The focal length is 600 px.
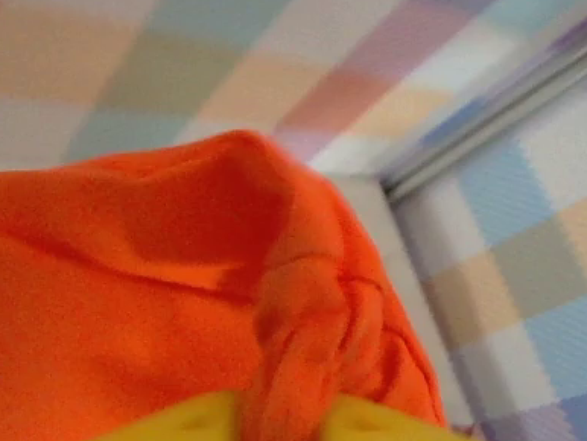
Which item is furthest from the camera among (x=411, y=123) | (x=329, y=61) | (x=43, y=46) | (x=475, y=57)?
(x=411, y=123)

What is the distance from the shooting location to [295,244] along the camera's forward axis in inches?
3.89

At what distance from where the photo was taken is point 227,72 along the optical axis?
0.446 m

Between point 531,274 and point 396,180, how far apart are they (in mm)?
192

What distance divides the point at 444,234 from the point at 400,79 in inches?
10.30

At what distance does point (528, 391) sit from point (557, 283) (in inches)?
4.87

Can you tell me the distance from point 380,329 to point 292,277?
19 mm

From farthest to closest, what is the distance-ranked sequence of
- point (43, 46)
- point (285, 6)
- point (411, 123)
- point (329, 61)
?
1. point (411, 123)
2. point (329, 61)
3. point (285, 6)
4. point (43, 46)

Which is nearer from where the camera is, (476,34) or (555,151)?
(476,34)

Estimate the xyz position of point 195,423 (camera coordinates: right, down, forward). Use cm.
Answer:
(-1.3, 2.7, 8.1)

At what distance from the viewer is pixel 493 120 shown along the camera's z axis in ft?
2.159

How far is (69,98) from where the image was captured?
41.2cm

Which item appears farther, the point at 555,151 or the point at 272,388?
the point at 555,151

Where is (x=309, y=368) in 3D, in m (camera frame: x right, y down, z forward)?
(0.002, 0.021, 0.084)

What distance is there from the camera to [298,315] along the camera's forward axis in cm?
9.0

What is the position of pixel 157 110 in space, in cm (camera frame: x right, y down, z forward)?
(-10.6, -8.6, 46.0)

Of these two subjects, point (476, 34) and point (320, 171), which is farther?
point (320, 171)

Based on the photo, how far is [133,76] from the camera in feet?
1.361

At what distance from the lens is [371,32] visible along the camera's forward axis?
461mm

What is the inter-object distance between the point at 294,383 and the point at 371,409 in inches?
0.46

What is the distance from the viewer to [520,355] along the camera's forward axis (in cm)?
67.0

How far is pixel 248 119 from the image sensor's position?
0.520 meters

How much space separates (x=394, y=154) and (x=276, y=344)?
2.068 feet
